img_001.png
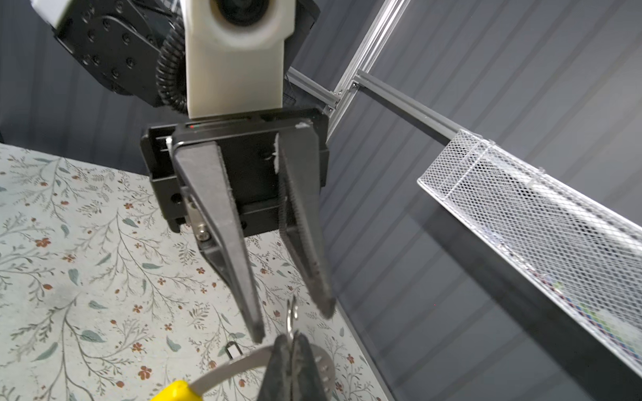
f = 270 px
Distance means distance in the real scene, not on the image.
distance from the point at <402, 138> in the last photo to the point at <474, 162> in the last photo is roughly 25.5 cm
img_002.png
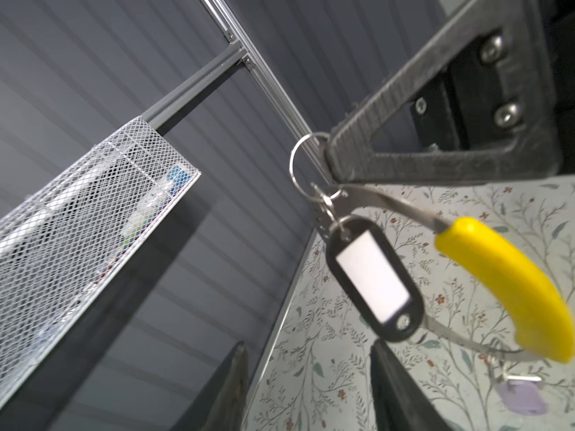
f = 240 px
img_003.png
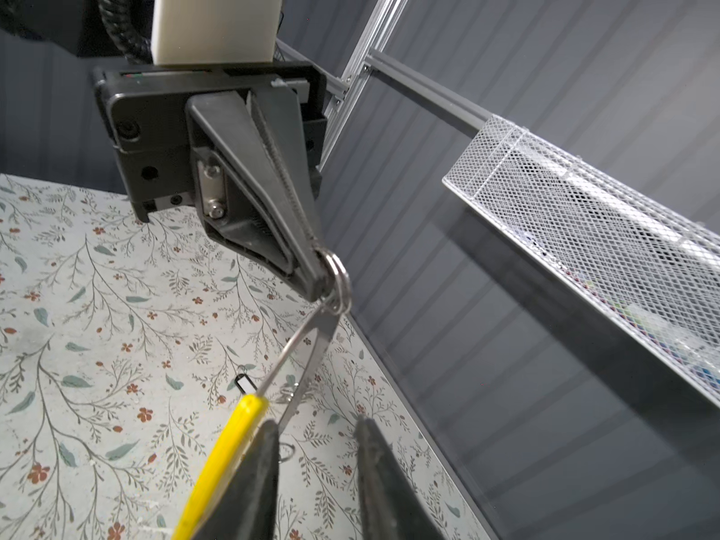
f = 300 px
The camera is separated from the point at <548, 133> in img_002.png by 7.4 cm.
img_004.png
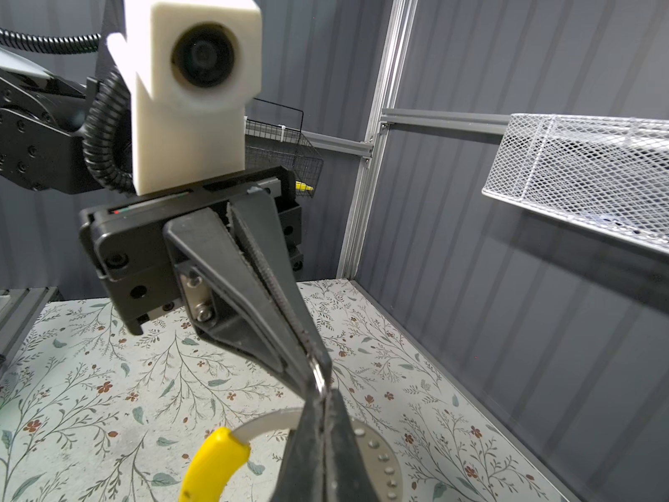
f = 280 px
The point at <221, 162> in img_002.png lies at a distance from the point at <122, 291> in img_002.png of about 29.9 cm.
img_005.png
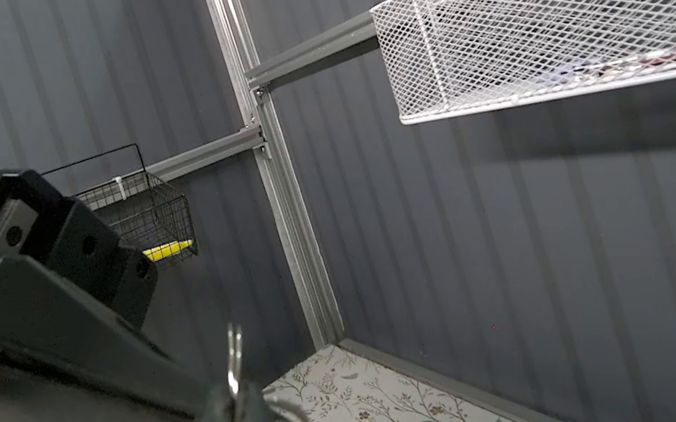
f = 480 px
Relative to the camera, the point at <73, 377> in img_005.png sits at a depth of 11.6 cm.
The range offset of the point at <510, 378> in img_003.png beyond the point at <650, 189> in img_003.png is 9.7 cm.
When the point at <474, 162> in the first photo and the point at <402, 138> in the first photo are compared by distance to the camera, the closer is the point at <474, 162> in the first photo.
